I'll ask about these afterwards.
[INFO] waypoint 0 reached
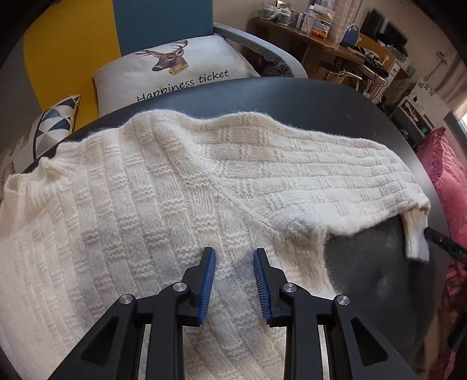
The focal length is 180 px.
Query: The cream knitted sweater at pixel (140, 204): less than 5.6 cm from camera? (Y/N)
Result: N
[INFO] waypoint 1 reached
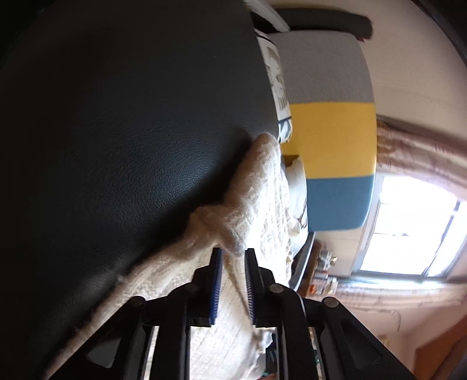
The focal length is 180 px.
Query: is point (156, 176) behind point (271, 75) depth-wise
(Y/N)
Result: N
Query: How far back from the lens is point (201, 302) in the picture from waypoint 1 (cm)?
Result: Around 7 cm
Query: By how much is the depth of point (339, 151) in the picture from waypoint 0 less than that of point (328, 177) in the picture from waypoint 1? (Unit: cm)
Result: 60 cm
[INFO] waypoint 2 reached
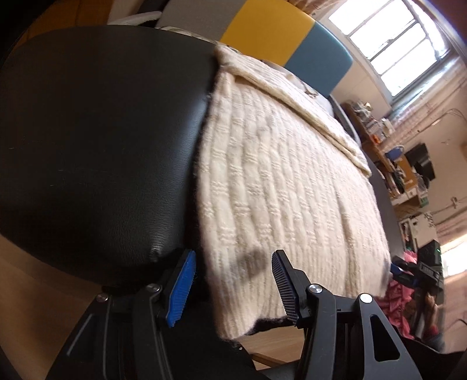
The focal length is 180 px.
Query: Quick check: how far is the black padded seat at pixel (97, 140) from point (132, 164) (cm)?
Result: Around 4 cm
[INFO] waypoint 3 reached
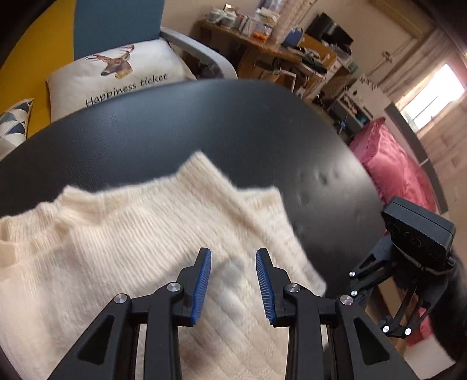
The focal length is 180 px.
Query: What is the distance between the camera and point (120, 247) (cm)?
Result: Around 12 cm
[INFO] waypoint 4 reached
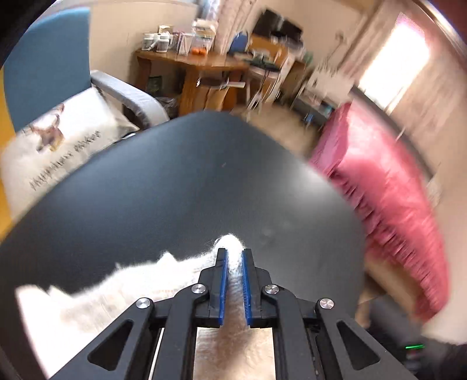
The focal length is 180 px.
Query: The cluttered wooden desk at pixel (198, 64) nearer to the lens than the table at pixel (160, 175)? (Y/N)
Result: N
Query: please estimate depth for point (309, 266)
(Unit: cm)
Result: Around 26 cm
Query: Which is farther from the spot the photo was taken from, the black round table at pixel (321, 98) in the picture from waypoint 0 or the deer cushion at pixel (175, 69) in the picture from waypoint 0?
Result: The deer cushion
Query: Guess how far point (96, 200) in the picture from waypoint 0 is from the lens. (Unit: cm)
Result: Around 12 cm
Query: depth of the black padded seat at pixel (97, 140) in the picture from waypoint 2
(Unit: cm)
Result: Around 11 cm
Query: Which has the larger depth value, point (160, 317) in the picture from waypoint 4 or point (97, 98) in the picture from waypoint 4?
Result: Point (97, 98) in the picture from waypoint 4
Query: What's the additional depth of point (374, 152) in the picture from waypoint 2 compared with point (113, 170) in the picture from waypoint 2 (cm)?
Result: Around 86 cm
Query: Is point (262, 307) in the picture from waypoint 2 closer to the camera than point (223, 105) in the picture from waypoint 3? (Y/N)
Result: Y
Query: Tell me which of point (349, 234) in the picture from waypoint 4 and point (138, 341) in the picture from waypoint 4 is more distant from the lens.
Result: Point (349, 234) in the picture from waypoint 4
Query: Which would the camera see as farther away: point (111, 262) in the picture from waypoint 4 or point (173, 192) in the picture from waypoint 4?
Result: Point (173, 192) in the picture from waypoint 4
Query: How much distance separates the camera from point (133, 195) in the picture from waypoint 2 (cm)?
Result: Around 11 cm
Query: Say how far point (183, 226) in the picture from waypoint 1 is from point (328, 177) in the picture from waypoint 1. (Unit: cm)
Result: Around 83 cm
